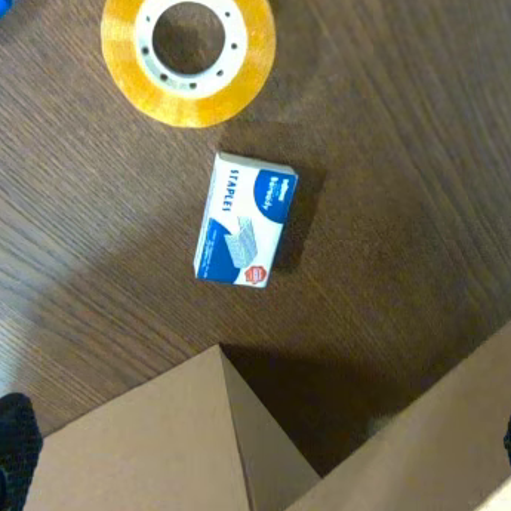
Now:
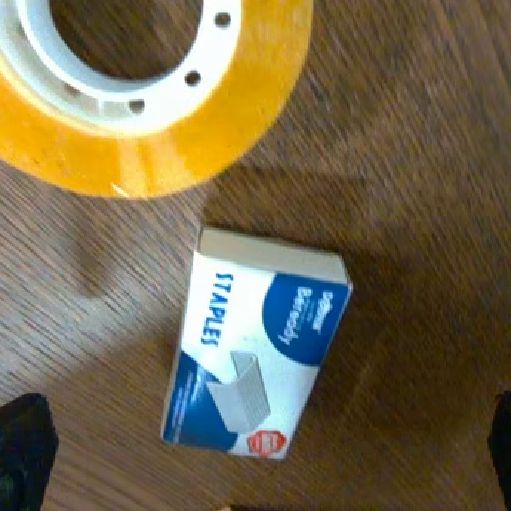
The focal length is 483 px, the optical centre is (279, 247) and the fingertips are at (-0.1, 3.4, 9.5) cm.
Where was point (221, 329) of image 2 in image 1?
[232, 201]
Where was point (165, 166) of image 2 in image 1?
[206, 113]
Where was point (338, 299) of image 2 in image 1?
[291, 183]
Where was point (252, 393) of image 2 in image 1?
[248, 241]
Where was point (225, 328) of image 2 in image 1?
[234, 201]
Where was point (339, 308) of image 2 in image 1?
[292, 188]
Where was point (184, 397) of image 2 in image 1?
[211, 245]
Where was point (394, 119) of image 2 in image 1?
[314, 93]
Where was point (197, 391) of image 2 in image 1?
[218, 241]
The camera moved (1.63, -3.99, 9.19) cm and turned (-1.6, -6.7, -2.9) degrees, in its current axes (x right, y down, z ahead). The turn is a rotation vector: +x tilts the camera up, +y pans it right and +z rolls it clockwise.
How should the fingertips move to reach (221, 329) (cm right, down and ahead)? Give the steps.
Match in image 1: (232, 201)
Lens distortion: small
With the camera's turn undone = (232, 201) rotated by (1.6, 6.7, 2.9) degrees = (291, 187)
Parallax in y = 187 - 329 = -142 px
Pixels from centre = 187 - 247 = -60 px
Depth = (focal length × move down - pixels from centre × move ahead) / parallax = (483 × (-3.99) - (-60) × 9.19) / (-142) = (-1927.17 - (-551.4)) / (-142) = -1375.77 / (-142) = 9.7 cm
Right of the camera = (x - centre x) × depth / focal length = (221 - 279) × 9.7 / 483 = -1.2 cm
Down from the camera = (y - centre y) × depth / focal length = (329 - 247) × 9.7 / 483 = 1.6 cm
Offset = (right, down, depth) - fingertips = (-1.2, 1.6, 9.7) - (-0.1, 3.4, 9.5) = (-1.1, -1.8, 0.2) cm
Is that point where the fingertips would close? maybe
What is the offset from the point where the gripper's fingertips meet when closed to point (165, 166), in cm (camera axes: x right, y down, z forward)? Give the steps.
Match in image 1: (206, 113)
Lens distortion: small
With the camera's turn undone = (206, 113) rotated by (1.6, 6.7, 2.9) degrees = (270, 98)
Parallax in x = 270 - 165 = 105 px
Pixels from centre = 270 - 279 = -9 px
Depth = (focal length × move right - pixels from centre × move ahead) / parallax = (483 × 1.63 - (-9) × 9.19) / 105 = (787.29 - (-82.71)) / 105 = 870 / 105 = 8.3 cm
Right of the camera = (x - centre x) × depth / focal length = (165 - 279) × 8.3 / 483 = -2.0 cm
Down from the camera = (y - centre y) × depth / focal length = (166 - 247) × 8.3 / 483 = -1.4 cm
Offset = (right, down, depth) - fingertips = (-2.0, -1.4, 8.3) - (-0.1, 3.4, 9.5) = (-1.9, -4.8, -1.2) cm
Is that point where the fingertips would close? no
